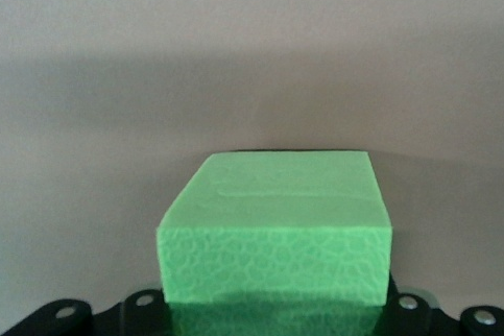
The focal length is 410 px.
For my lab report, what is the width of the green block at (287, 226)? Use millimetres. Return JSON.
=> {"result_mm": 58}
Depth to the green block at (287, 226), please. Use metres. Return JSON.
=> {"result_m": 0.102}
